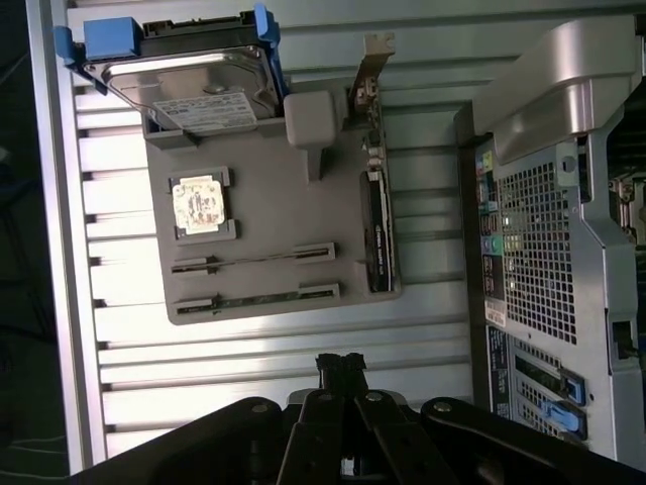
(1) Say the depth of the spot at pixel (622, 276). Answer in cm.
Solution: The spot at pixel (622, 276) sits about 20.5 cm away.
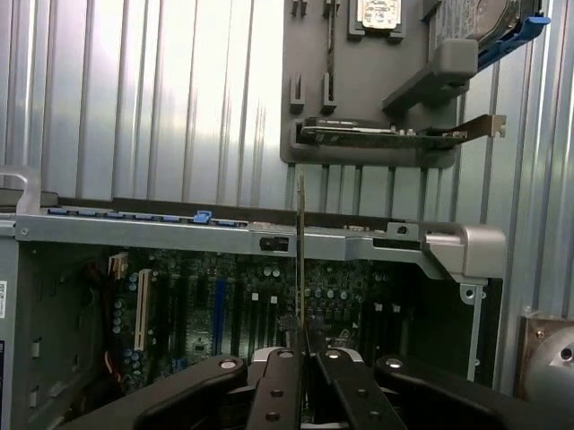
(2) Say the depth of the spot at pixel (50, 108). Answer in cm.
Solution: The spot at pixel (50, 108) sits about 39.1 cm away.
